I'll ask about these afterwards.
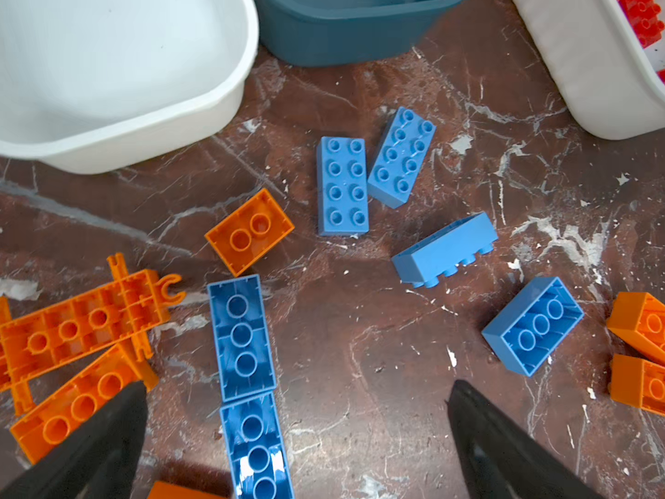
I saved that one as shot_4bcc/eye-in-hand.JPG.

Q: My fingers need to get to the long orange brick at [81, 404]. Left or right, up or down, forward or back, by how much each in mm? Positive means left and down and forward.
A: (+119, +73, +52)
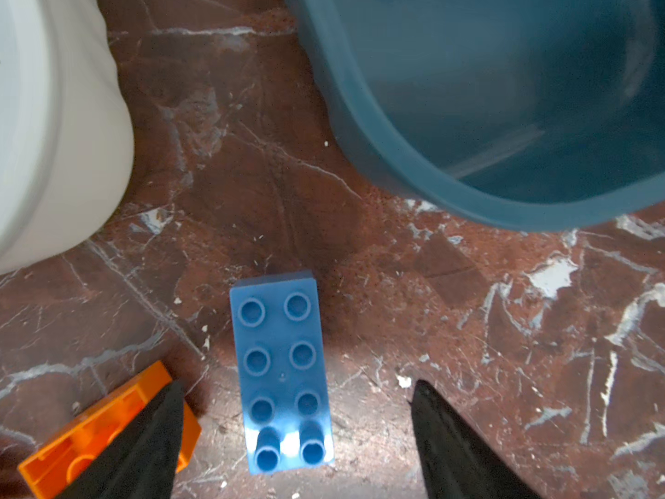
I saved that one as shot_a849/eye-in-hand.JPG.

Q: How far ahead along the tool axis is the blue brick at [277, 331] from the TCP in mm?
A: 23
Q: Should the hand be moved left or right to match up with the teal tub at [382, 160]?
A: right
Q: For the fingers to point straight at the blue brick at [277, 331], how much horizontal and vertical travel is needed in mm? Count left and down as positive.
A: (+6, -4)
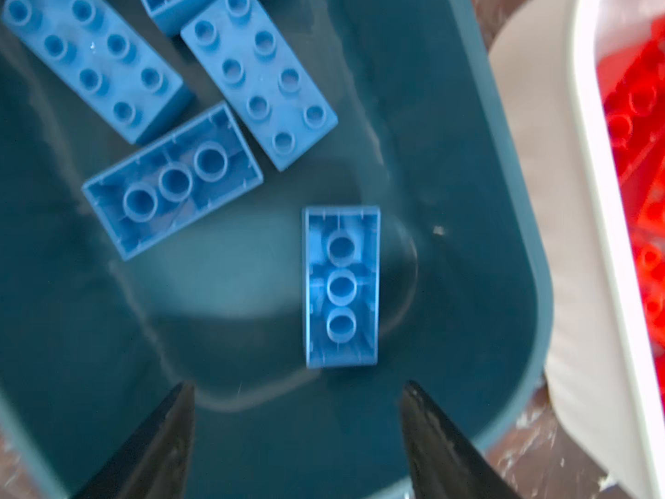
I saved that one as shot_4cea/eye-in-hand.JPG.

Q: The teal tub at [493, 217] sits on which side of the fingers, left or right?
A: right
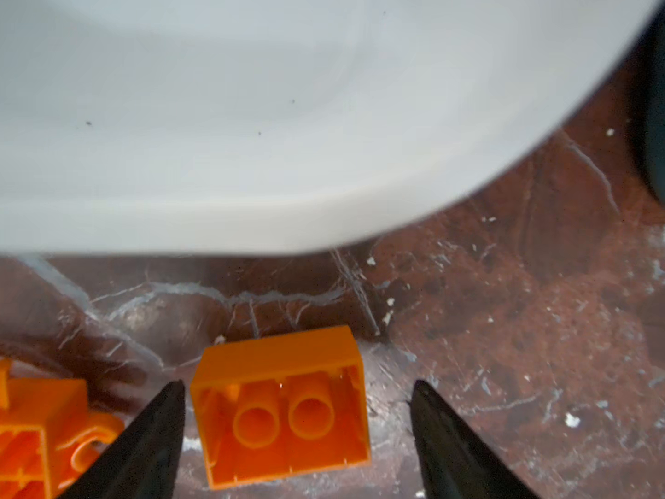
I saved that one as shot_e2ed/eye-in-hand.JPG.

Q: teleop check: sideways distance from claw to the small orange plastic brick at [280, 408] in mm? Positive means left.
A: +4
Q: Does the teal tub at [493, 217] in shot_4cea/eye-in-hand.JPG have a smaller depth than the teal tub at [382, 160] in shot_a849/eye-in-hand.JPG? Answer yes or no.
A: no
